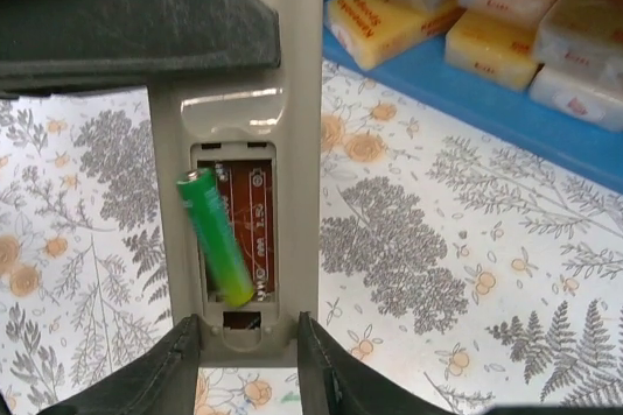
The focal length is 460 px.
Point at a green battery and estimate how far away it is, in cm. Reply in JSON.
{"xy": [197, 185], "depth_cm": 12.6}
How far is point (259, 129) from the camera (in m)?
0.12
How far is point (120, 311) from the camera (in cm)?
36.2
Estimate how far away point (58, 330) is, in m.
0.37
